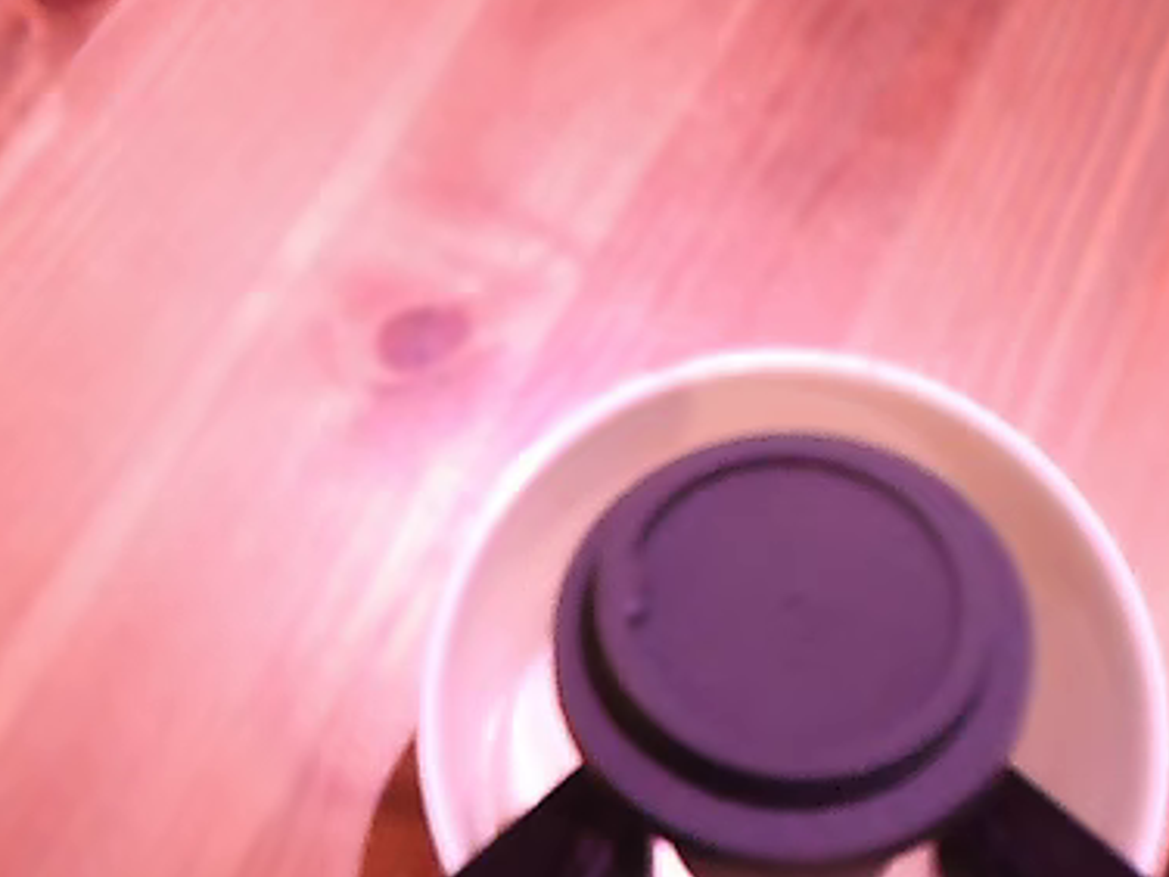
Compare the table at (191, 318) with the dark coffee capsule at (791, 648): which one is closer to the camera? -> the dark coffee capsule
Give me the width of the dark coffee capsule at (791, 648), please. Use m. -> about 0.036 m
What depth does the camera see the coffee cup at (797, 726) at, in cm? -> about 9.9 cm
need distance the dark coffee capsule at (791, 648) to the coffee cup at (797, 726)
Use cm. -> about 0.6 cm
